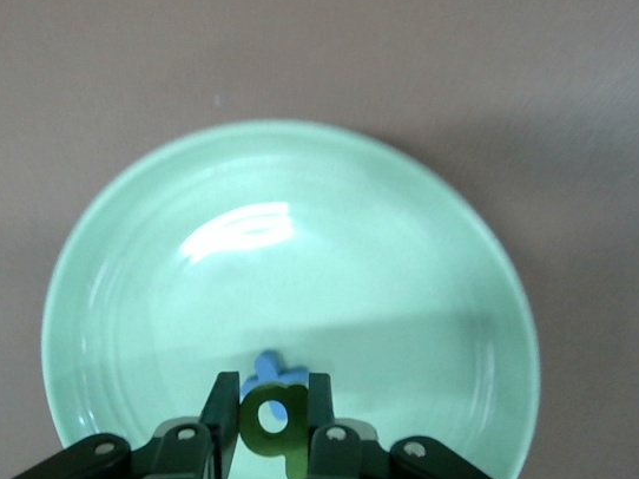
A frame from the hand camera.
- How far does the green plate at pixel (156, 262) lie from the point of view of this shot?
[1] 201 millimetres
[2] 29 millimetres
[3] 55 millimetres
[4] 105 millimetres
- 1
- Give me the range from the camera to the blue letter at pixel (270, 368).
[1] 196 millimetres
[2] 341 millimetres
- 1
- Can you measure the point at (342, 25) to the point at (396, 236)?
[1] 88 millimetres
[2] 144 millimetres
[3] 54 millimetres
[4] 235 millimetres
- 1
- What distance separates the point at (396, 236) from the camera?
[1] 118 millimetres
[2] 74 millimetres
[3] 189 millimetres
[4] 46 millimetres
- 3
- From where this photo was taken, how far away is the point at (25, 322)?
[1] 218 millimetres
[2] 414 millimetres
- 1
- Work out how far the point at (626, 157) is from the camera's viewpoint.
[1] 181 millimetres
[2] 365 millimetres
- 1
- Measure how far the green plate at pixel (156, 262) and the blue letter at pixel (270, 368) are from each other.
[1] 43 millimetres
[2] 112 millimetres
[3] 69 millimetres
- 3
- What distance separates the point at (342, 25) from the camera?
[1] 97 millimetres
[2] 186 millimetres
- 2
